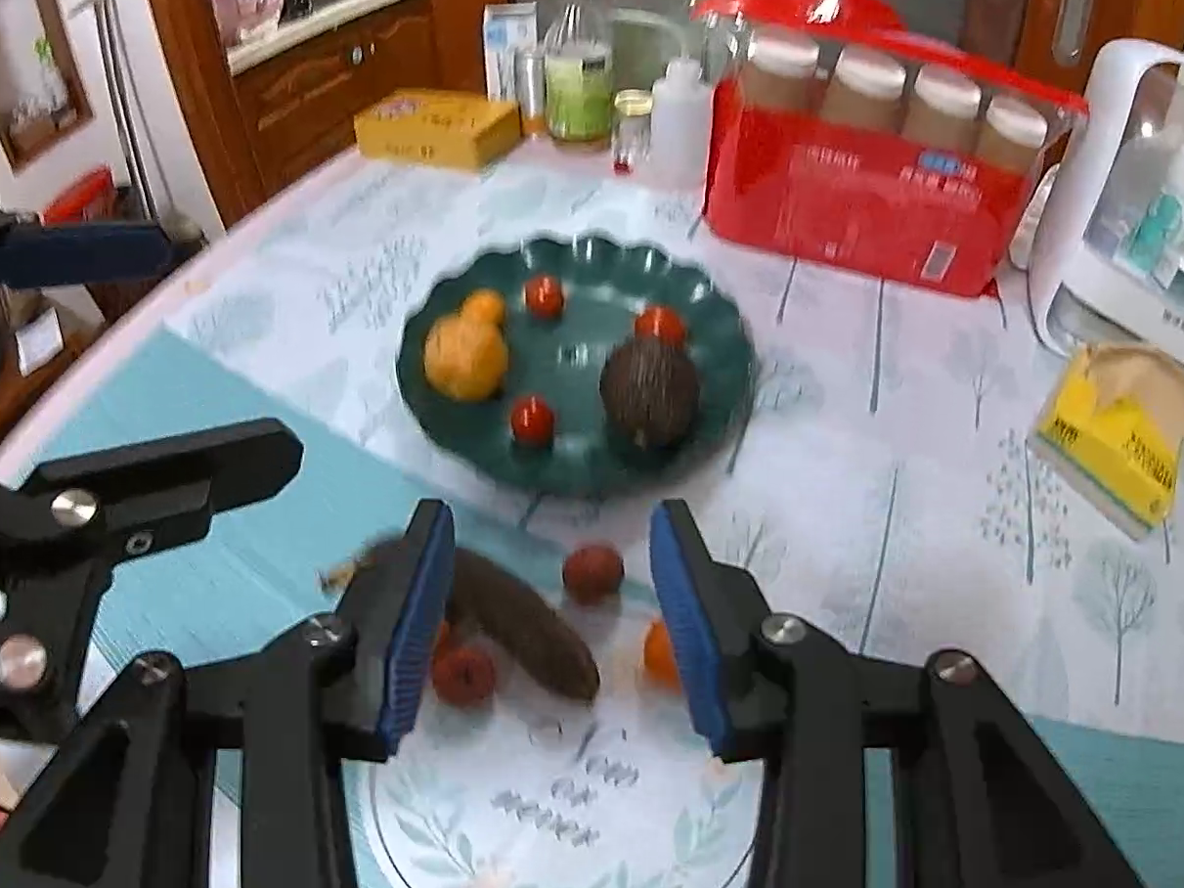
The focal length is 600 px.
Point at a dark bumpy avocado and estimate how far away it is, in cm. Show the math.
Position in the image: (648, 385)
Endpoints: (649, 336), (649, 447)
Size in pixels = 447 - 336 = 111 px
Actual size ≈ 6.4 cm
Depth = focal length * actual size / size in pixels = 600 * 6.4 / 111 = 34.6 cm
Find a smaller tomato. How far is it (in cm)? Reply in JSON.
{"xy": [529, 412], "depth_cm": 35.6}
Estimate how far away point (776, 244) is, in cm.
48.4
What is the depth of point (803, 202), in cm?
43.9
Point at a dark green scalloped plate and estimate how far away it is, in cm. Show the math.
Position in the image: (556, 359)
Endpoints: (397, 365), (754, 365)
Size in pixels = 754 - 397 = 357 px
Actual size ≈ 23.6 cm
Depth = focal length * actual size / size in pixels = 600 * 23.6 / 357 = 39.7 cm
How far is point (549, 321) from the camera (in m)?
0.441
